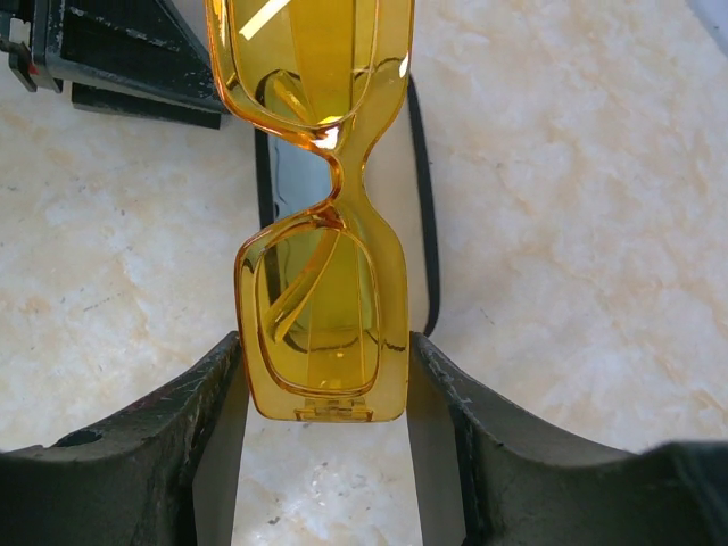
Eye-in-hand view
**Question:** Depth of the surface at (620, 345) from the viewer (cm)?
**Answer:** 32.7 cm

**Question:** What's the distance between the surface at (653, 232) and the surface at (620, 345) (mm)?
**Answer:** 83 mm

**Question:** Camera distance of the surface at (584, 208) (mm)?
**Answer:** 337 mm

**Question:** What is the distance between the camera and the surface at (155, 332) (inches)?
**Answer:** 11.0 in

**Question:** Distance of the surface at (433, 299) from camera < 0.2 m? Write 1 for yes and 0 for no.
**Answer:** 0

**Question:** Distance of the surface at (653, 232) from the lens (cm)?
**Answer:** 34.4 cm

